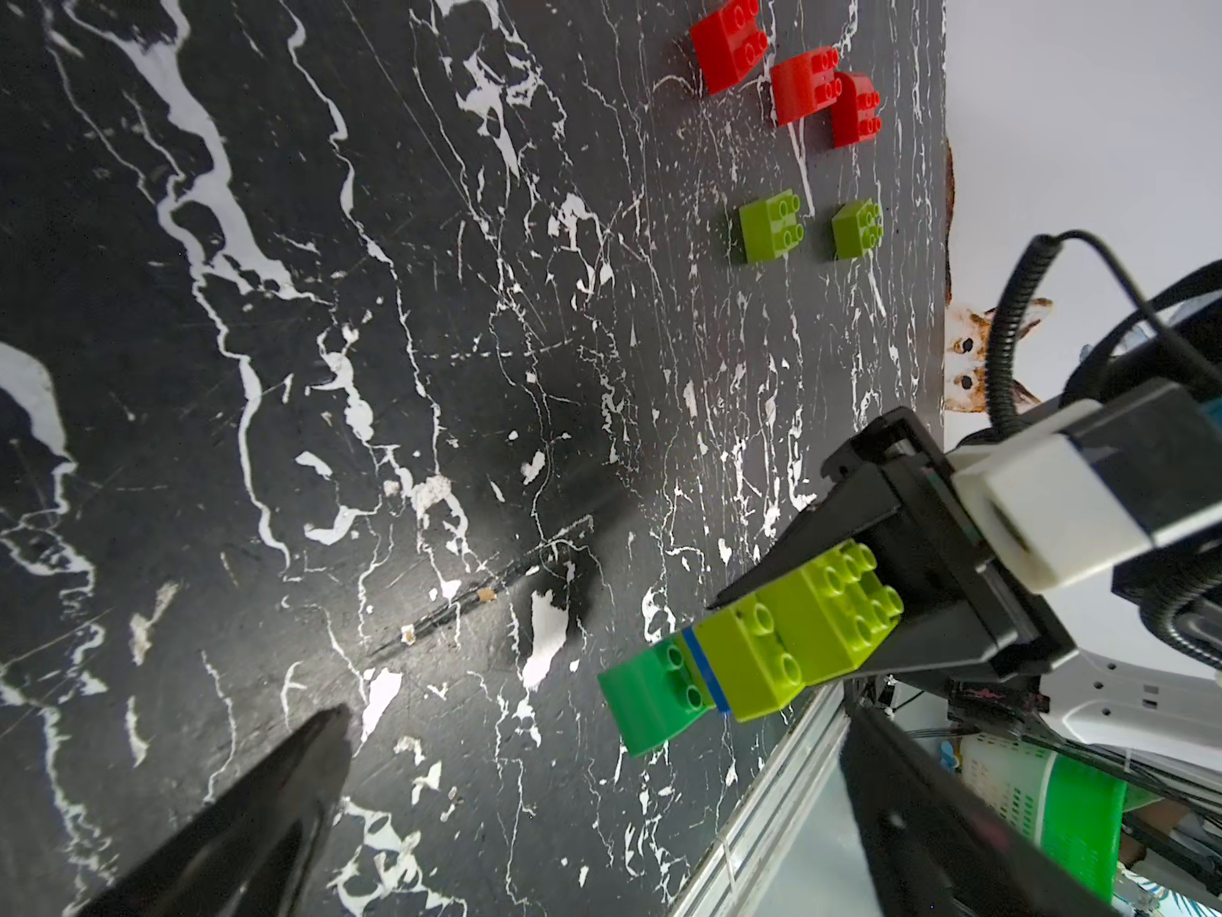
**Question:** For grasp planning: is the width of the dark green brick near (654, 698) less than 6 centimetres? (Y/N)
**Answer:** Y

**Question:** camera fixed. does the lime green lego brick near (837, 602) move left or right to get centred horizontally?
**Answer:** left

